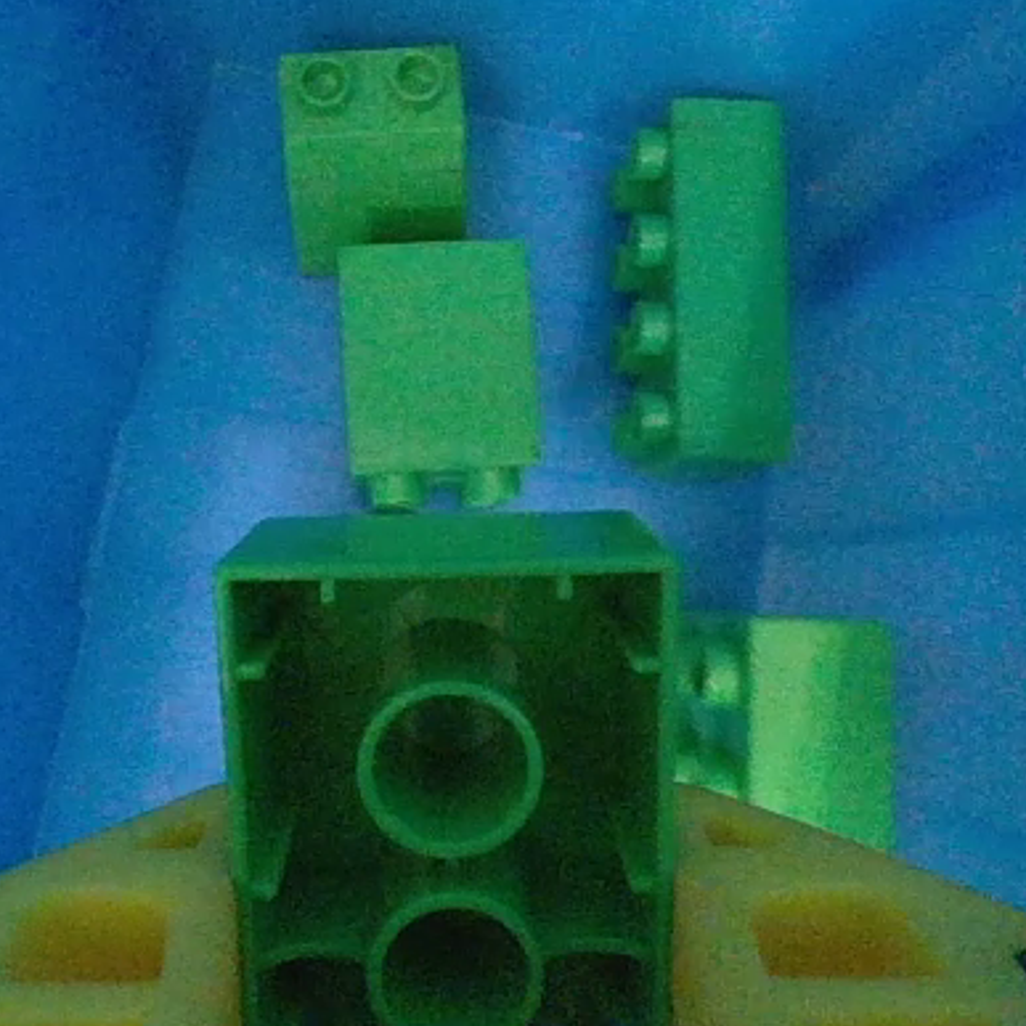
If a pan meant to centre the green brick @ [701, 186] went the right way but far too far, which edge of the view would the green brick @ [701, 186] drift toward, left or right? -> left
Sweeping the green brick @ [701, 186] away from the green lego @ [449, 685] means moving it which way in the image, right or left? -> right
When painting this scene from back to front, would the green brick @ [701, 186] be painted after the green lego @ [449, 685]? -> no
